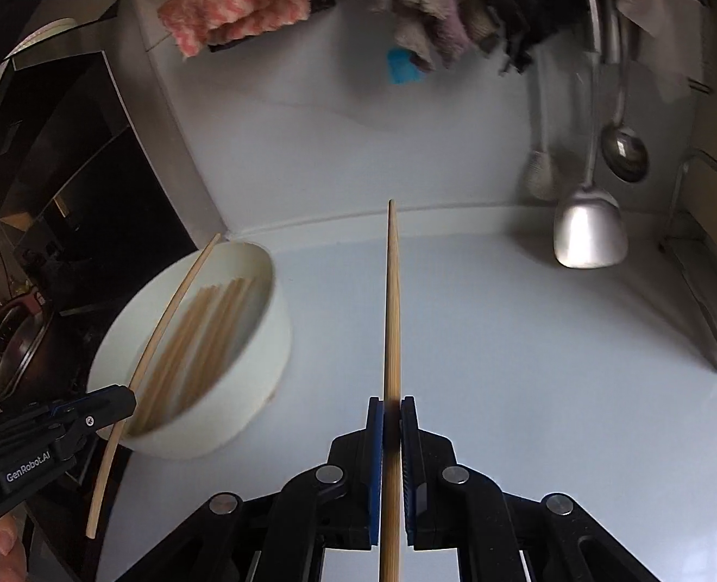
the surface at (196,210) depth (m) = 0.46
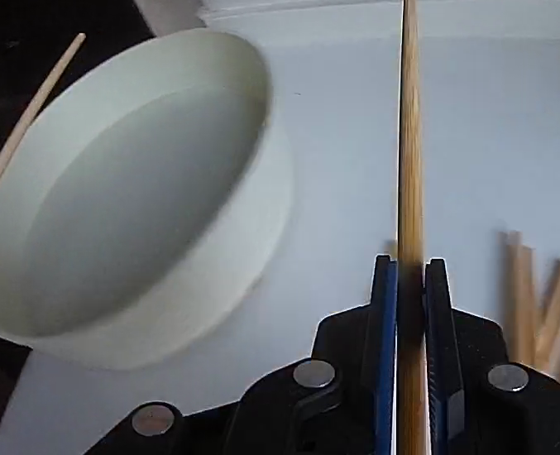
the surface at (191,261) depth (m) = 0.26
